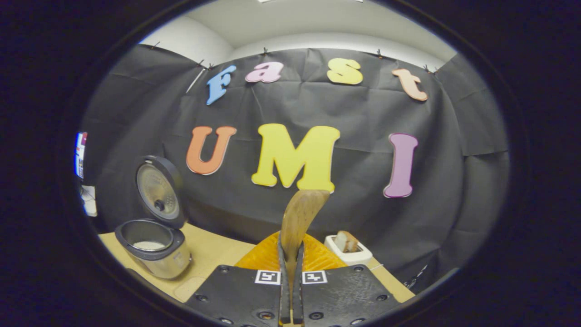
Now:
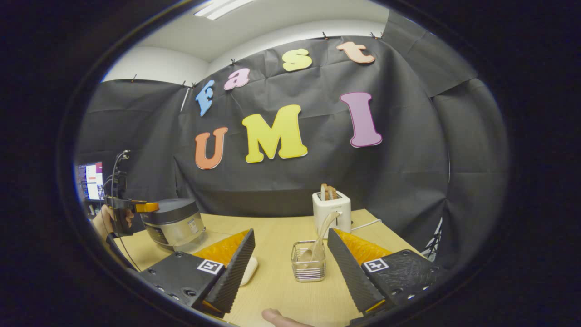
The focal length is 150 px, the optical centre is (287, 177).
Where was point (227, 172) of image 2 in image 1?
[224, 185]
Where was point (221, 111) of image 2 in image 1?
[234, 107]
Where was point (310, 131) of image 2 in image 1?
[342, 167]
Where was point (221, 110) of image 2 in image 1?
[234, 104]
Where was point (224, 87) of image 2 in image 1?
[246, 77]
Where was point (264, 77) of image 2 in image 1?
[300, 80]
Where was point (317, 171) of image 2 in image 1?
[337, 214]
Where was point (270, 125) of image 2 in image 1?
[296, 145]
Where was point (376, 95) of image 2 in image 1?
[422, 142]
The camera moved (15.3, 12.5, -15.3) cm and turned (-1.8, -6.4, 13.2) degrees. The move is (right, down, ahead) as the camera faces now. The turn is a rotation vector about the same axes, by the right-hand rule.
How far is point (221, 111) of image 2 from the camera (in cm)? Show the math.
Same point in image 1: (234, 107)
Lens distortion: too large to triangulate
Depth ≈ 90.1 cm
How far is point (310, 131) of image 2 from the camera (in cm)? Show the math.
Same point in image 1: (342, 167)
Lens distortion: too large to triangulate
Depth ≈ 68.9 cm
